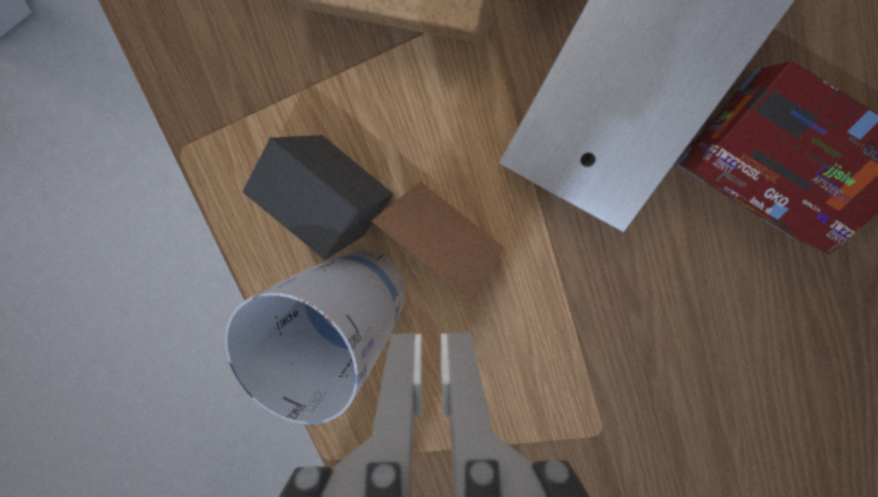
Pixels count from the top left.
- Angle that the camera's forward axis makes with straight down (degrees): 22
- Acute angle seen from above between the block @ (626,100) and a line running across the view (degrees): 63
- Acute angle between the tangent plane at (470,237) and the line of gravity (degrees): 17
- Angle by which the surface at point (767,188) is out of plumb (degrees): 90
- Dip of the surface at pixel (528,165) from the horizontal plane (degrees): 0
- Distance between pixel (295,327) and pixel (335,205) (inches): 4
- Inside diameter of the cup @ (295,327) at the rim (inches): 3
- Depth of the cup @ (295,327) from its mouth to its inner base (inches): 3
